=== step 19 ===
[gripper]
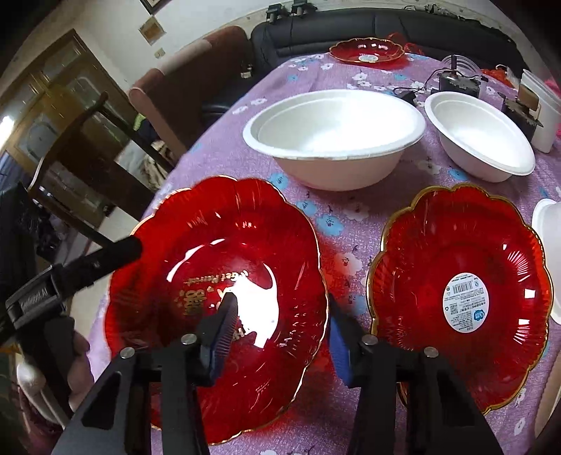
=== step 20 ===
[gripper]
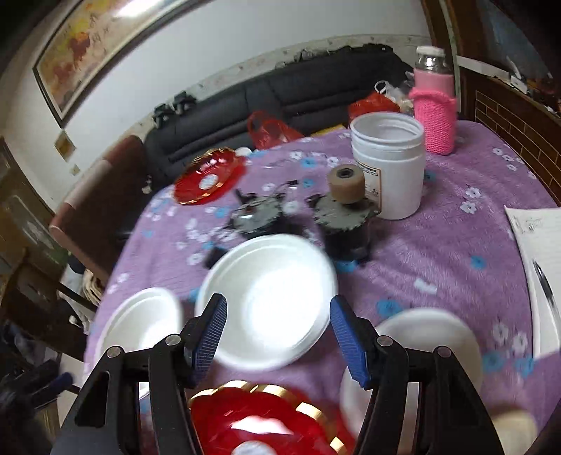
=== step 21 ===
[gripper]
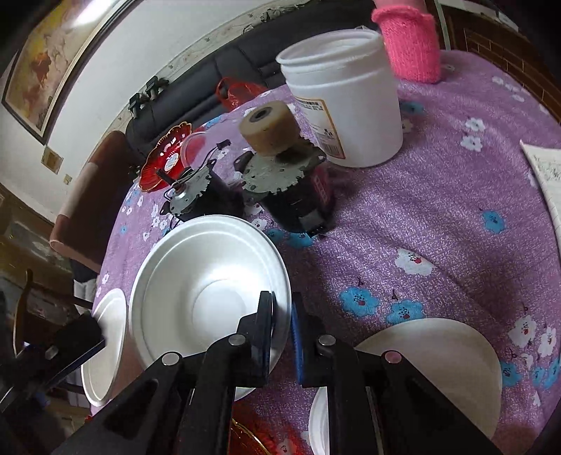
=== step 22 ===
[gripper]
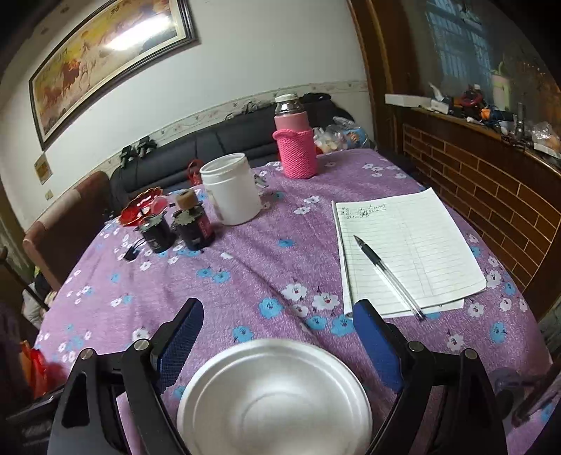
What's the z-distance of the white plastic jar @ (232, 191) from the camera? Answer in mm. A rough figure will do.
333 millimetres
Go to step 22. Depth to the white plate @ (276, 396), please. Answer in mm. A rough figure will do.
149 millimetres
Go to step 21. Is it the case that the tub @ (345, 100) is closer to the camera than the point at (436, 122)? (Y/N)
Y
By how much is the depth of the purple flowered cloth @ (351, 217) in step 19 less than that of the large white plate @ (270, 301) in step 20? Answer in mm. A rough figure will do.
40 millimetres
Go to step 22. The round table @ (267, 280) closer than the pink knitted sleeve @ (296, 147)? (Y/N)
Y
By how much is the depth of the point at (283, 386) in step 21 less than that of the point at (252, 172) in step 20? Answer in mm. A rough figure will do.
278 millimetres
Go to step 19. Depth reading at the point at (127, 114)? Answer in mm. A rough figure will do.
2072 millimetres
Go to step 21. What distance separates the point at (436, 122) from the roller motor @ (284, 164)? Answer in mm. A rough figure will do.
172 millimetres
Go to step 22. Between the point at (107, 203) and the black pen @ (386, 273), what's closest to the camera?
the black pen @ (386, 273)
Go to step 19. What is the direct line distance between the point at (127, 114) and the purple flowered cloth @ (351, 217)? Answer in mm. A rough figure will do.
3369 millimetres
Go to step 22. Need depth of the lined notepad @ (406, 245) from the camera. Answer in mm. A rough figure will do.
233 millimetres
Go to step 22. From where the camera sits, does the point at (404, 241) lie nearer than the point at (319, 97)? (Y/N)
Y
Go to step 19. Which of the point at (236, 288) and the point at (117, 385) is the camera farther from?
the point at (236, 288)
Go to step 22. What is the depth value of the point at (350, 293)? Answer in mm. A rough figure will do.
210 millimetres
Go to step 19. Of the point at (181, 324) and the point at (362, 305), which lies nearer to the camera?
the point at (362, 305)
